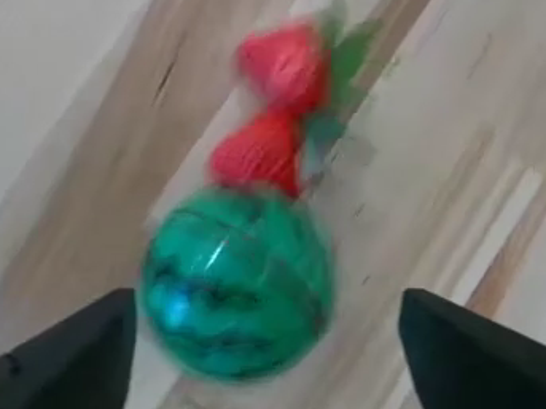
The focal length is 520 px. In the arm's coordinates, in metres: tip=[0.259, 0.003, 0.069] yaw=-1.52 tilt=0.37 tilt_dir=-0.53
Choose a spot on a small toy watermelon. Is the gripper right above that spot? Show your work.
Small toy watermelon: at (237, 282)
Where the gripper would land: (249, 293)
Offset right in the image ~ -0.003 m
Offset up in the image ~ 0.003 m
Image right, in the arm's axes = (cos(yaw), sin(yaw)) = (cos(-1.52), sin(-1.52)) = (0.051, -0.999)
Image up, in the arm's axes = (-sin(yaw), cos(yaw)) = (0.999, 0.051)
Move = offset right * image right + offset up * image up = -0.003 * (0.051, -0.999) + 0.003 * (0.999, 0.051) = (0.003, 0.003) m
Goal = tip + move = (0.259, 0.003) + (0.003, 0.003) = (0.262, 0.006) m
Length of the move = sqrt(0.003**2 + 0.003**2) = 0.004 m
Lined up (within 0.02 m)? 0.004 < 0.02, so yes
